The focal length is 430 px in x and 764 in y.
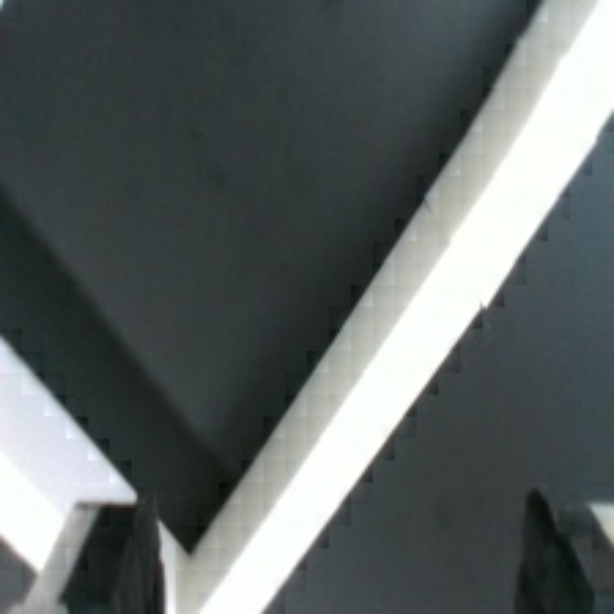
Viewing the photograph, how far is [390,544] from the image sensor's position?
9.17 inches

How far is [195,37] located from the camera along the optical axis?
16.3 cm

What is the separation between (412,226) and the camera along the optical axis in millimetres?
186

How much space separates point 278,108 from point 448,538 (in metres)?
0.16

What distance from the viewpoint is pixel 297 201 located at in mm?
182

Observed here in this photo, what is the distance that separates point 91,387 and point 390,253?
13.7 cm

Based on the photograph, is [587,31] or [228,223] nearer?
[587,31]

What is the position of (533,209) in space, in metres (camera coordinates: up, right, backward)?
(0.019, 0.081, -0.159)

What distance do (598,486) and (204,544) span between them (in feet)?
0.69

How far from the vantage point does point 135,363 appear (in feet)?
0.64

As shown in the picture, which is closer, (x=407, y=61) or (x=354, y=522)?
(x=407, y=61)

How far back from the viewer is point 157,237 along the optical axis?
0.594ft

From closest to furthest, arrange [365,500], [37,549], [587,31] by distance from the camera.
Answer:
[587,31] → [37,549] → [365,500]

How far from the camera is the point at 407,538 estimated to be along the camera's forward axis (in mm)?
233

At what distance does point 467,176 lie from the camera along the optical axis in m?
0.17

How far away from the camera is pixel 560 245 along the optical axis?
0.20 meters

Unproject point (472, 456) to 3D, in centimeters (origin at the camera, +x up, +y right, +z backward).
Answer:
(-4.5, 8.3, -22.3)

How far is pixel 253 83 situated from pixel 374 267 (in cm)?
6.8

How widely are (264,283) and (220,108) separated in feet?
0.15

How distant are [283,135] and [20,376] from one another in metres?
0.12

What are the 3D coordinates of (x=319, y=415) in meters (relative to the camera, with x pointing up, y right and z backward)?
(-0.027, 0.003, -0.182)

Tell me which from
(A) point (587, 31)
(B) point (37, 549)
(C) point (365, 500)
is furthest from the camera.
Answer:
(C) point (365, 500)

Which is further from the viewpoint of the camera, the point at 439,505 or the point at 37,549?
the point at 439,505
